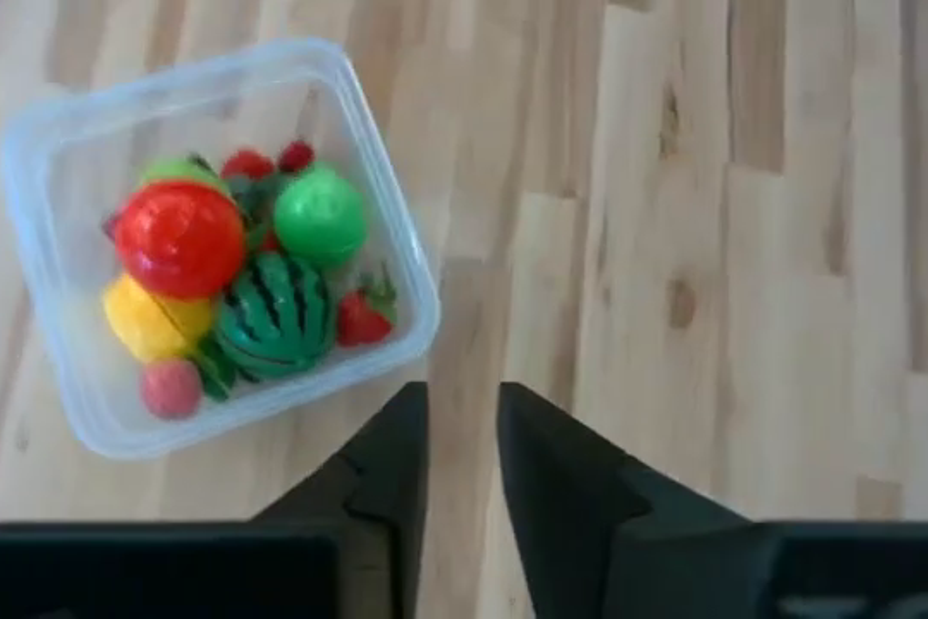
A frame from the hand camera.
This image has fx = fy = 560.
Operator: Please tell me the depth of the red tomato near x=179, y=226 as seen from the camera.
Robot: 23.5 cm
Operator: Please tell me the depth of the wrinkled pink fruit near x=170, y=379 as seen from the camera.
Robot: 26.0 cm
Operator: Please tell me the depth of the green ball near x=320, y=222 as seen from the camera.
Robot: 26.5 cm
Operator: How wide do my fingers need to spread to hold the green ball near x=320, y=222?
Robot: 4.6 cm
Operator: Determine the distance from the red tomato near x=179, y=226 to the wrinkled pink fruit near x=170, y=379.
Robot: 7.4 cm
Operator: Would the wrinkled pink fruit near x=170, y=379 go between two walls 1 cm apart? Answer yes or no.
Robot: no
